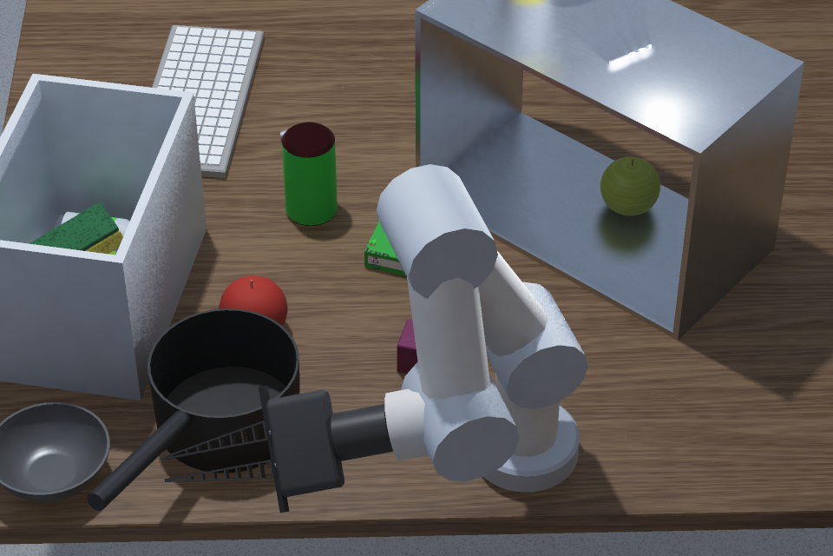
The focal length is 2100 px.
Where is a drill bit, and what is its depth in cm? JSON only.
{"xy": [629, 55], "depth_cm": 243.3}
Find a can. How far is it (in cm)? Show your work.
Position in the image: (310, 174)
Opposite edges: (307, 122), (311, 225)
Size in the image = √((311 - 307)² + (225 - 122)²) = 103 px
True size ≈ 13.2 cm
Depth = focal length × true size / size in the image = 2100 × 13.2 / 103 = 269.1 cm
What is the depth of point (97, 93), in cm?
252.1
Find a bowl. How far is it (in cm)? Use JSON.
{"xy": [51, 451], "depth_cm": 238.4}
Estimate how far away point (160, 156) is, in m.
2.42
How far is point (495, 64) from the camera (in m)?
2.70
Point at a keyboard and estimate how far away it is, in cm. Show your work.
Position in the image: (213, 83)
Opposite edges: (154, 82), (245, 107)
Size in the image = √((245 - 154)² + (107 - 82)²) = 94 px
True size ≈ 13.4 cm
Depth = focal length × true size / size in the image = 2100 × 13.4 / 94 = 299.4 cm
